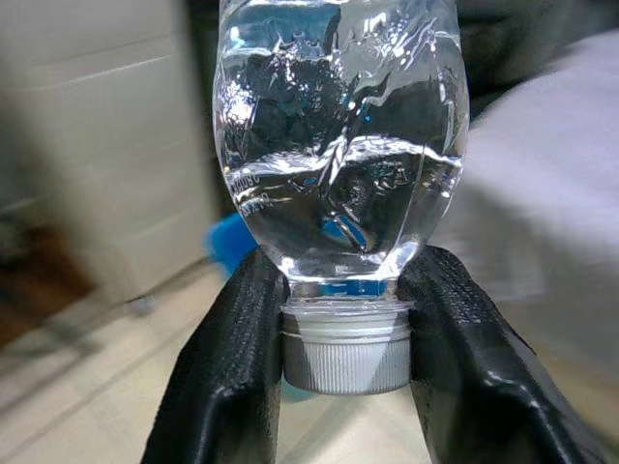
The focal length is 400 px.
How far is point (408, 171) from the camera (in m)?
0.081
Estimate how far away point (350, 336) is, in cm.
7.2
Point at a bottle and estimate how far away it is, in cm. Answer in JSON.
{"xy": [340, 99], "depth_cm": 8.2}
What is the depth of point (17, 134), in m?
0.796
